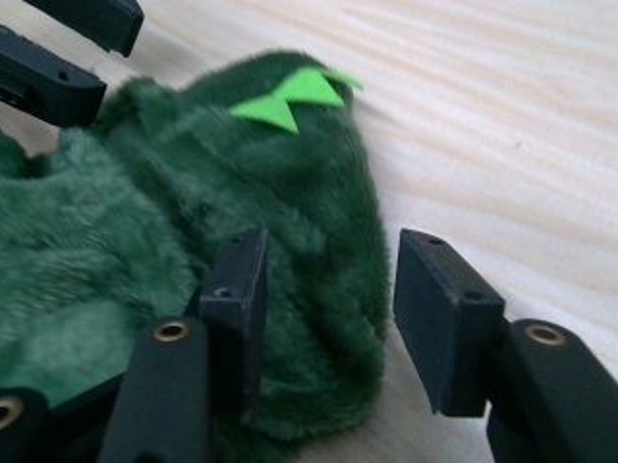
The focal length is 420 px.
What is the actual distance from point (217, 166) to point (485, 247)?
0.085 metres

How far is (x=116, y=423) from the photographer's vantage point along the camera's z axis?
48mm

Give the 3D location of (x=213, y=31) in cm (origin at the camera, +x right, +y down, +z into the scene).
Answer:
(-4.7, -9.7, 20.1)

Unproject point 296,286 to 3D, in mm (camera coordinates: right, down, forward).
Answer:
(-3, 13, 99)

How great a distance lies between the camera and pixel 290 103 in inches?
5.09

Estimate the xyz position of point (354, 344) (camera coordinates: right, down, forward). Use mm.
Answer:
(10, 25, 91)

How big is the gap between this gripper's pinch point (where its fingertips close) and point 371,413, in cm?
4.2

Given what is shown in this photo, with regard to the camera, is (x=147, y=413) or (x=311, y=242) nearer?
(x=147, y=413)

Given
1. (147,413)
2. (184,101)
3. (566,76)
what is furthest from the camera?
(566,76)

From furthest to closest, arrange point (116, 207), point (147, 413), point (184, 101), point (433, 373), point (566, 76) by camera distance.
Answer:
point (566, 76)
point (184, 101)
point (116, 207)
point (433, 373)
point (147, 413)

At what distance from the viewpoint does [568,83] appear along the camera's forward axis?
159 millimetres

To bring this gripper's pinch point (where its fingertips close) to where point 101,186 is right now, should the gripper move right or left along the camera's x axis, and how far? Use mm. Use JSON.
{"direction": "left", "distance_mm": 54}

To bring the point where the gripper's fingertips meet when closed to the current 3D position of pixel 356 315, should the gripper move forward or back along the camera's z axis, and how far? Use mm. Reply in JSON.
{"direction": "back", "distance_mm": 19}

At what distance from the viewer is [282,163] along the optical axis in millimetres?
118

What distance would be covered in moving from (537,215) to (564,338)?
8.0 centimetres

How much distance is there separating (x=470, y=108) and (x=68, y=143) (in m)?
0.140

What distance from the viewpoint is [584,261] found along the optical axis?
4.97 inches

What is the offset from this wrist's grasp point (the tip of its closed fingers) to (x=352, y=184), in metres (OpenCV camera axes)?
(0.008, -0.022, 0.006)

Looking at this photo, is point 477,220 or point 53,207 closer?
point 53,207

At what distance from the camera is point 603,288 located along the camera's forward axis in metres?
0.122

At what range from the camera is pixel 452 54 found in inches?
6.82

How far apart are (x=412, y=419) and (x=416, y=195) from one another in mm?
70

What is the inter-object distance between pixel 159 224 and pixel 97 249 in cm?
1.5

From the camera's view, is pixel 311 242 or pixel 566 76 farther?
pixel 566 76

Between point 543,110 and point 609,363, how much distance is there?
0.089 meters

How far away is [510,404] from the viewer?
0.063 metres

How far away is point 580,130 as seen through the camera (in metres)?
0.148
